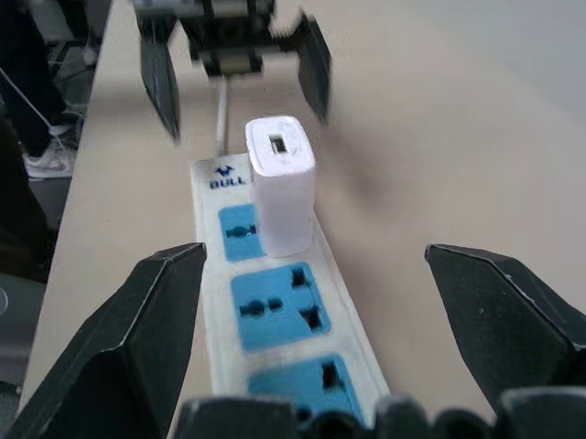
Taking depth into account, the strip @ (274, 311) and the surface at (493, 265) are 8.9 cm apart.
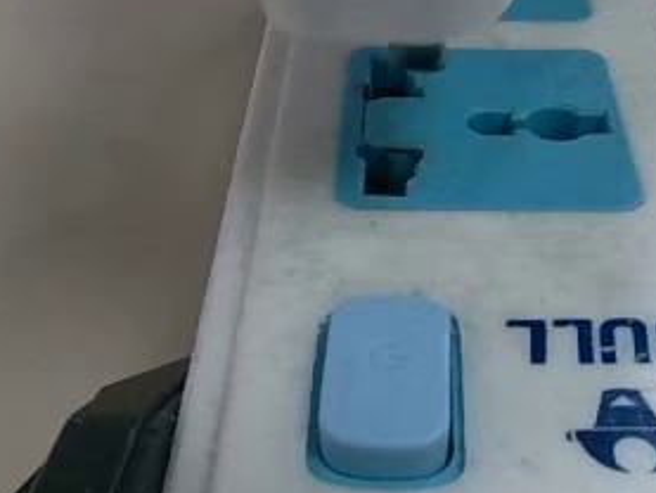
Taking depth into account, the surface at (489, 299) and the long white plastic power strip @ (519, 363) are 0.8 cm apart.
